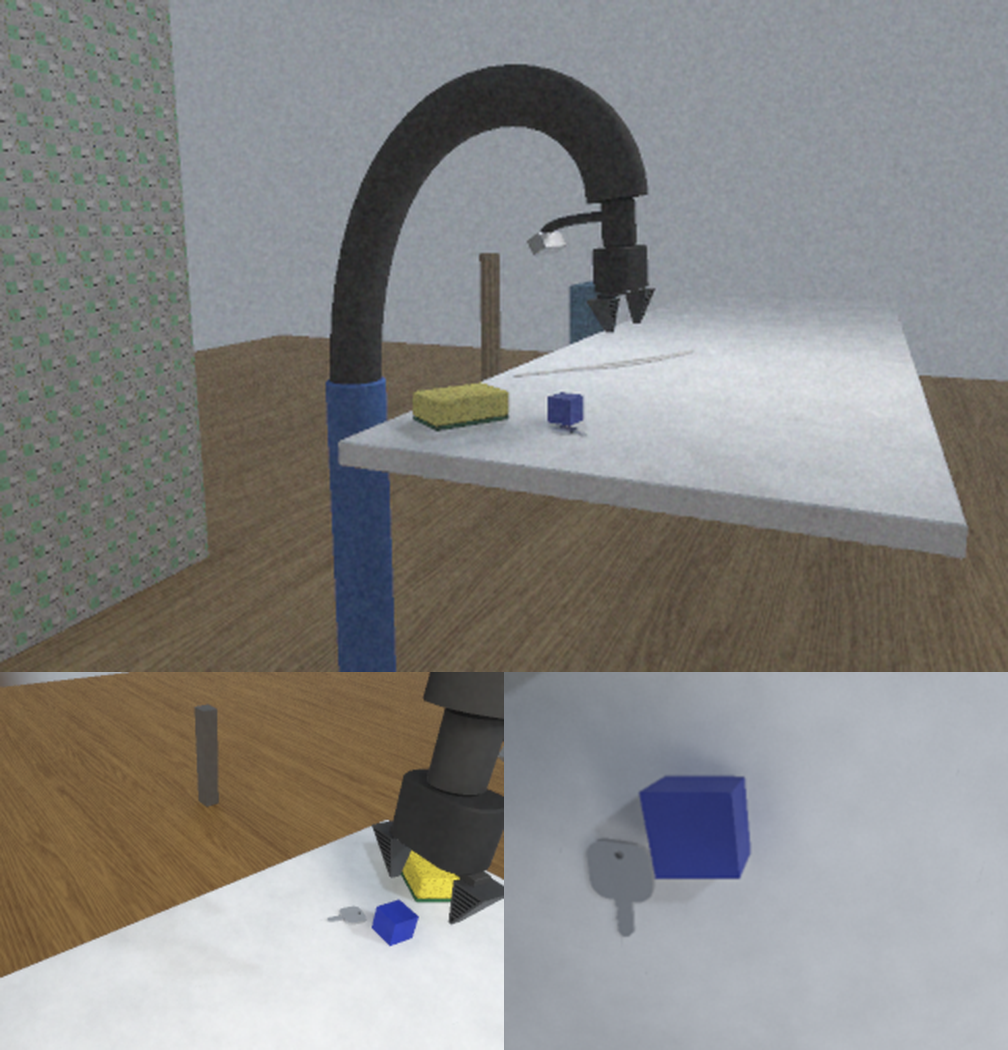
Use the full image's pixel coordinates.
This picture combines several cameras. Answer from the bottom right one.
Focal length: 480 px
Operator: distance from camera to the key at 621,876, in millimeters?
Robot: 232 mm
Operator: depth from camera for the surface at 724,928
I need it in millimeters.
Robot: 238 mm
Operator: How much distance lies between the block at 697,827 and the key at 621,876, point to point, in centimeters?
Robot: 6.2 cm
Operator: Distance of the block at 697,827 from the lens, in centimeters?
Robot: 18.8 cm
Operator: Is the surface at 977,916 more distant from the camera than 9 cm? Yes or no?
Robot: Yes
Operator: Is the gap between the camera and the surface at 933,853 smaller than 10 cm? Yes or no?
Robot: No
